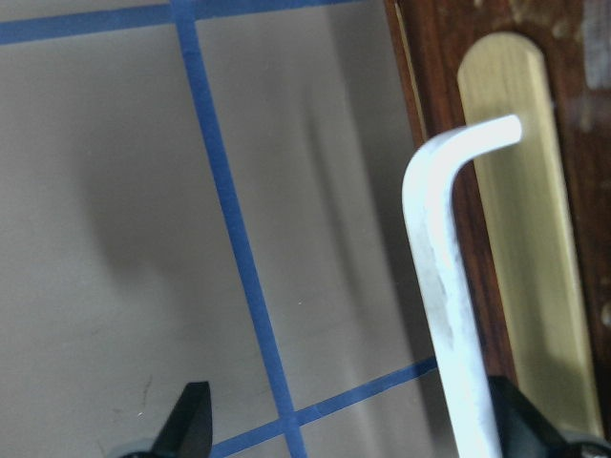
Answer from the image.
Given point (136,404) and point (597,341), the farther one from the lens is point (136,404).
distance from point (19,314) to point (221,71) is roughly 16.0 cm
Point (81,286) has a depth from the camera of 22.5 cm.
Point (10,178) has a depth from the camera of 21.1 cm.
Point (263,175) sits 24.9 cm from the camera.
The distance between the lens and point (221,71) is 23.8 cm.
The photo places point (19,314) at a depth of 21.7 cm.
The straight-line distance between point (10,178) and point (263,175) is 12.3 cm.
